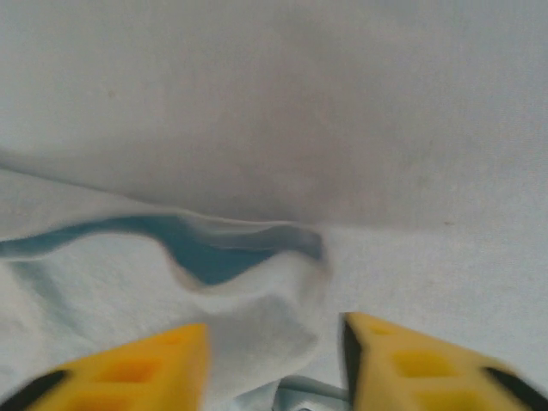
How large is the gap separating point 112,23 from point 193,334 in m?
0.106

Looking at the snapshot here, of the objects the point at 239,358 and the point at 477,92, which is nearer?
the point at 477,92

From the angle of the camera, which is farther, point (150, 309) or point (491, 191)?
point (150, 309)

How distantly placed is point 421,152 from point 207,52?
0.259ft

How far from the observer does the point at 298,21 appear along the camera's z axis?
10.7 cm

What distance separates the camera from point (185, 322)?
13.2 centimetres

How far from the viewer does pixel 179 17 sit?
0.111m

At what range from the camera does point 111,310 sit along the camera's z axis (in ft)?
0.457

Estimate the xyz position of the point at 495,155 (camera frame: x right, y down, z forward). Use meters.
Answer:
(0.072, -0.016, 0.110)

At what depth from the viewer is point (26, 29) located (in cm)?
11.9

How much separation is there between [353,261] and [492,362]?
0.064 m

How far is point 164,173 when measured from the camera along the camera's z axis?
0.126 meters

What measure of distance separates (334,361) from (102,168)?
0.395 ft

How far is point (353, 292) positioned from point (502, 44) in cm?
9.5

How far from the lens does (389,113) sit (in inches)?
4.38

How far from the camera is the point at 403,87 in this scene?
0.356 ft

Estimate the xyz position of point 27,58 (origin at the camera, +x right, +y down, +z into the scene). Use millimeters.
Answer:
(-90, -54, 121)

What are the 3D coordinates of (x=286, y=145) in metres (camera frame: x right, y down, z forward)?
(0.004, -0.021, 0.118)

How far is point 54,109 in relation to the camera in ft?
0.410

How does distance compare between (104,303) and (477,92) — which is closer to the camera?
(477,92)

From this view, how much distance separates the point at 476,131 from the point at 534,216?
0.036 metres
